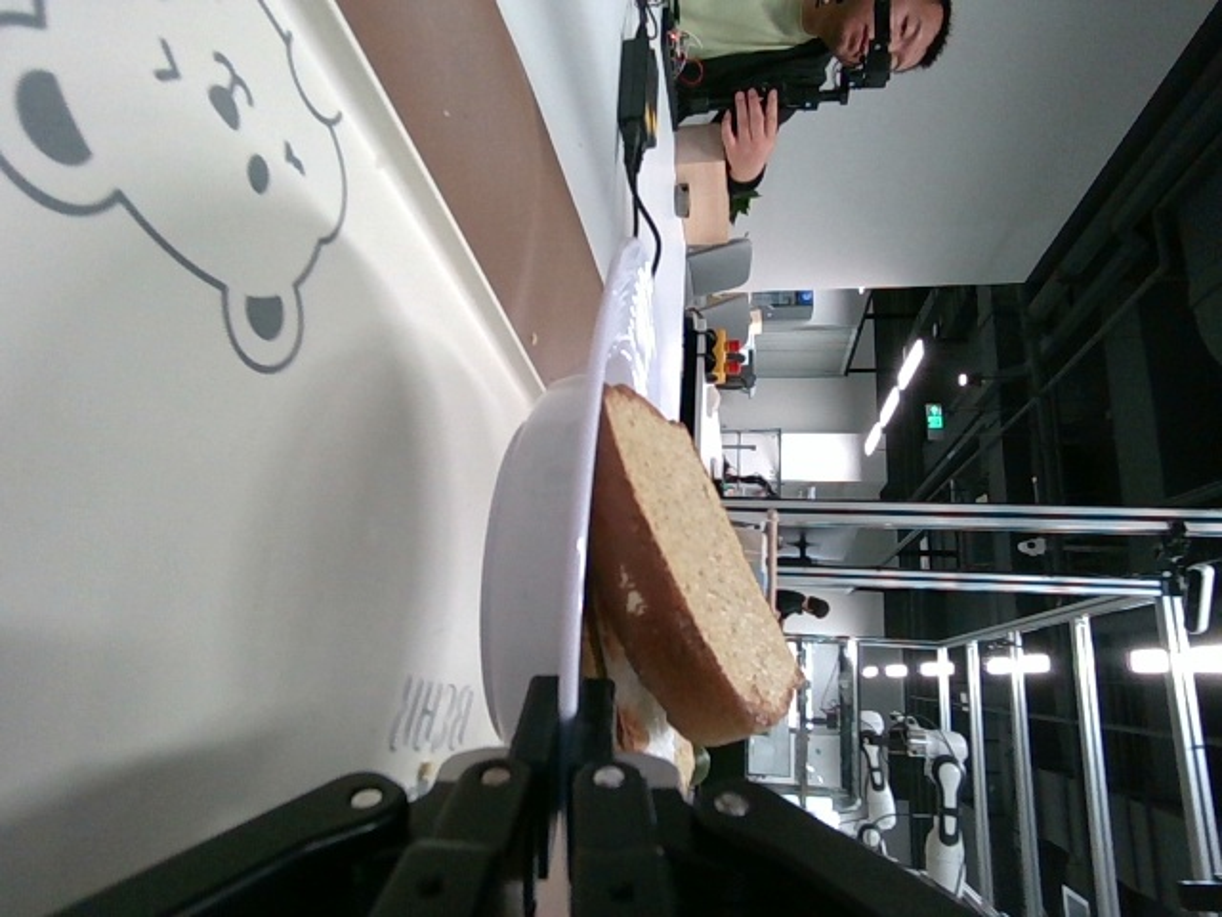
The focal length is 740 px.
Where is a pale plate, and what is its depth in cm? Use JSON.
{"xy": [541, 501], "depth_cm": 16.3}
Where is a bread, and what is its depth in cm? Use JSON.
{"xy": [680, 597], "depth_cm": 16.4}
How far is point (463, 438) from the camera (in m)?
0.35
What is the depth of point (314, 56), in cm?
23.2
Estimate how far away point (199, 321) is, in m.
0.19
